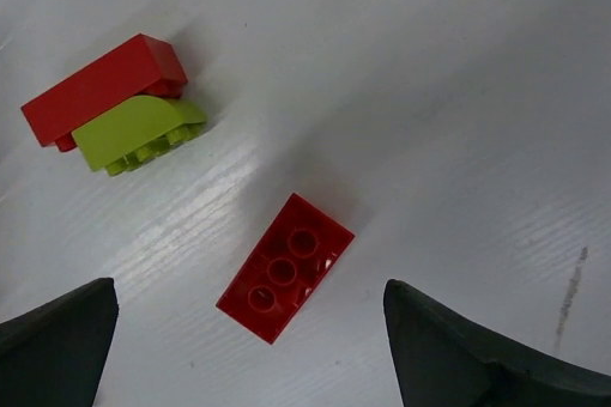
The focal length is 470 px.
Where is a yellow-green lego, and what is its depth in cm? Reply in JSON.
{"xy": [145, 127], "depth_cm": 18.9}
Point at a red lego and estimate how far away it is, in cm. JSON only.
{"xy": [302, 242], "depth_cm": 19.9}
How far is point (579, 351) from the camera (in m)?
0.209
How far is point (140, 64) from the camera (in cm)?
18.4
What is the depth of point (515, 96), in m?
0.189
